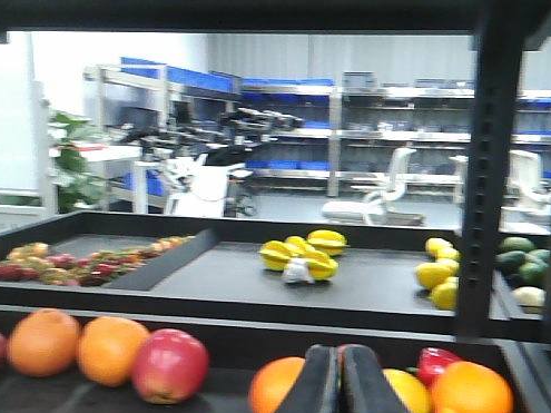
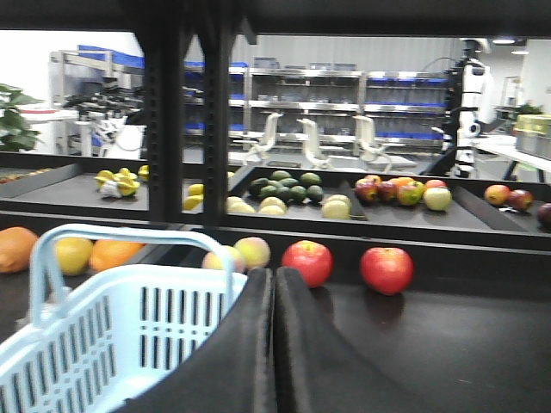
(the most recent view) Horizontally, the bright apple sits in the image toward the right.
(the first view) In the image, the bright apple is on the left.
